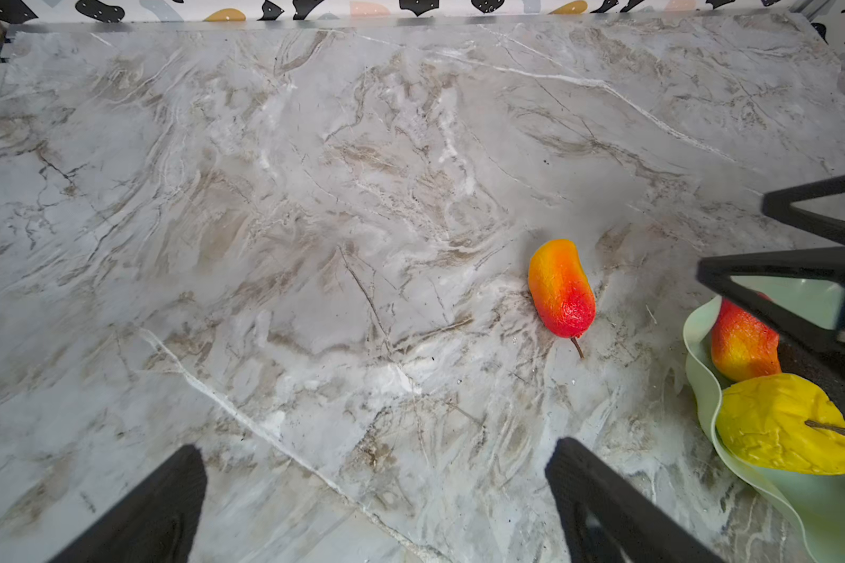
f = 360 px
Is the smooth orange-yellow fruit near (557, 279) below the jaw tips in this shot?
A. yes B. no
B.
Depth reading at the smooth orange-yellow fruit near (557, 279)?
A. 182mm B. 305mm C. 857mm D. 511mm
B.
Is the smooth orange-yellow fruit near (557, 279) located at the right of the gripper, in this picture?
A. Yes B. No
A.
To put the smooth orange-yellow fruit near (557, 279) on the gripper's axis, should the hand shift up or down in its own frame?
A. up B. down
B.
